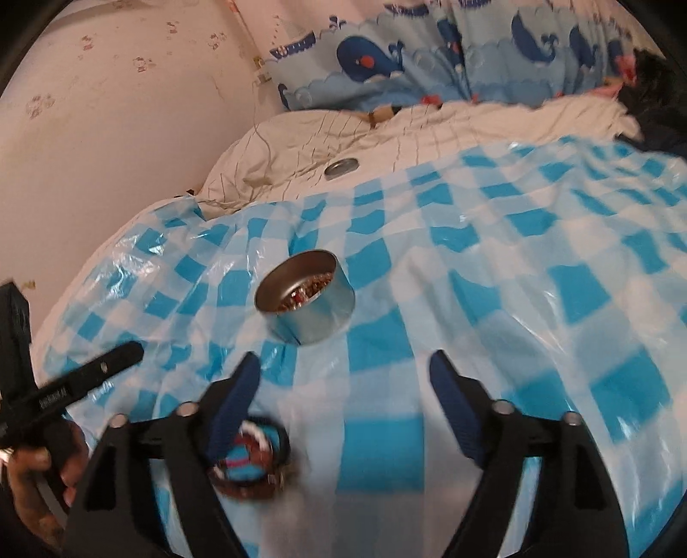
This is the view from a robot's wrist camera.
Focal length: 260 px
Query: Based on this photo, what's the distance between point 396,79 and point 457,325 (centimetres)? Format: JSON
Result: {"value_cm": 102.3}
Query: I want to know how far point 317,421 is from the camera. (Unit: centimetres) Format: JSON
Result: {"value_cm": 17.5}
Query: Please tell me the depth of point 370,234 as seen from the camera. (Unit: centimetres) Format: JSON
Result: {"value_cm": 35.9}
Query: What's the distance from my viewpoint to point 457,325 (centimetres)? Format: JSON
Result: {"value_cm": 19.1}
Query: Estimate depth: point 362,203. (Unit: centimetres) Format: JSON
Result: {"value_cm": 46.3}
Query: Say the depth of point 405,395. (Unit: centimetres) Format: JSON
Result: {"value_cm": 17.8}
Query: Which is farther out, point 396,79 or point 181,290? Format: JSON
Result: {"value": "point 396,79"}
